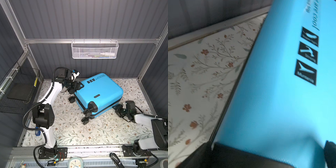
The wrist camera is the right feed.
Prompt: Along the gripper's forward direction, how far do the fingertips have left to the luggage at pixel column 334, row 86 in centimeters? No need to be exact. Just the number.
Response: 5

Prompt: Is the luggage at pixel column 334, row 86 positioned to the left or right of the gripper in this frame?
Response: right

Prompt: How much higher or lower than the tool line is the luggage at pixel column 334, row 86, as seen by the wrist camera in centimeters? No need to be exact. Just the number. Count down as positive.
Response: -3

